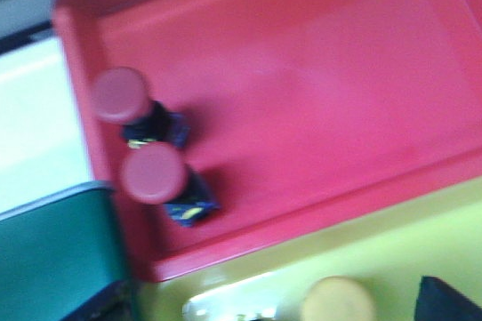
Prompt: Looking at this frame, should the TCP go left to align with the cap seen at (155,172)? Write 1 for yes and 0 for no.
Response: 1

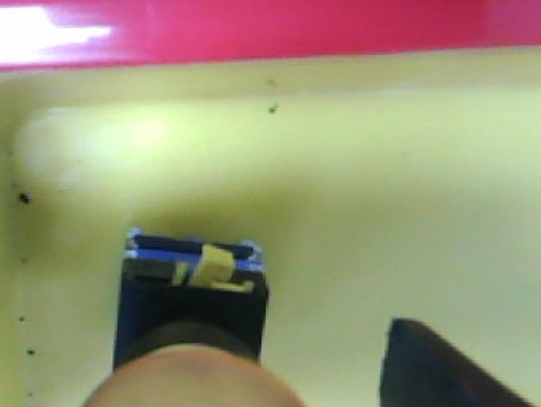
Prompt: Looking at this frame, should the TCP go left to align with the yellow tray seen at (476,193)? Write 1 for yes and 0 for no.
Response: 0

